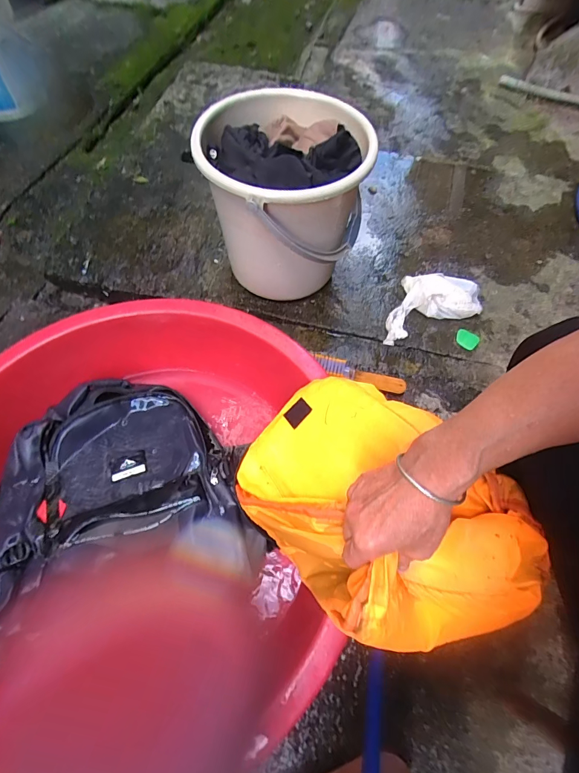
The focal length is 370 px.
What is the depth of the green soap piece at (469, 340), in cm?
82.8
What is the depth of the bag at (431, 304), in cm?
86.4
